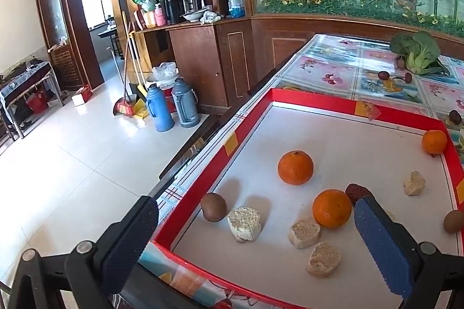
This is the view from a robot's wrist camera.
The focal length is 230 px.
By my estimate, the pale block is 175 millimeters from the camera.
Looking through the camera, the red tray is about 205 millimeters away.
To fit around the pale block, the fingers should spread 25 millimeters.
The estimated distance from the red tray located at (197, 197) to the pale block located at (244, 223) is 55 millimeters.
